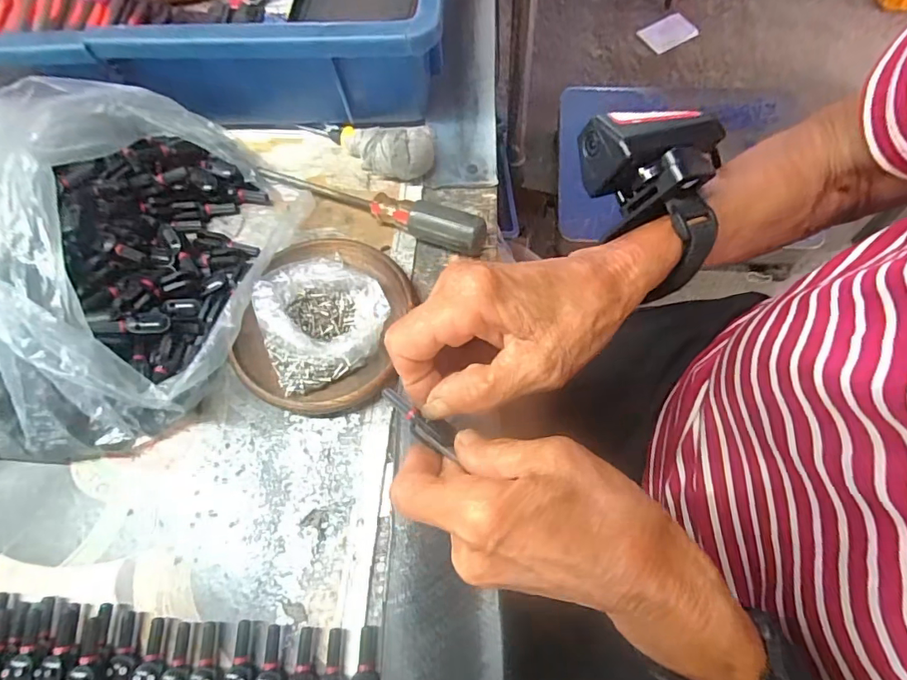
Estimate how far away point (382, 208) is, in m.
0.322
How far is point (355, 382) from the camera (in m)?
0.277
